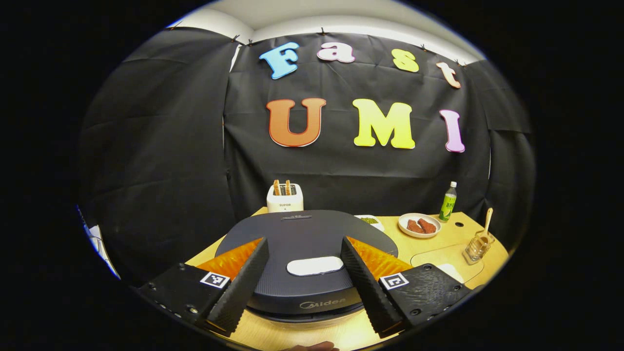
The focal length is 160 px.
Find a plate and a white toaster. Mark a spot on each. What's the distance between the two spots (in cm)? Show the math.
Plate: at (419, 225), depth ≈ 49.9 cm
White toaster: at (284, 197), depth ≈ 51.5 cm
Gap in the image plane ≈ 55.7 cm
Depth gap = 51.5 − 49.9 = 1.6 cm
Distance = √(gap in the image plane² + depth gap²) = √(55.7² + 1.6²) = 55.7 cm
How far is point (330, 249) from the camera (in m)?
0.168
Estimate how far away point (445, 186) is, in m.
0.651
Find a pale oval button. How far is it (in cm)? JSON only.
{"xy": [314, 265], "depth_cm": 13.4}
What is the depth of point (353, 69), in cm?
64.8
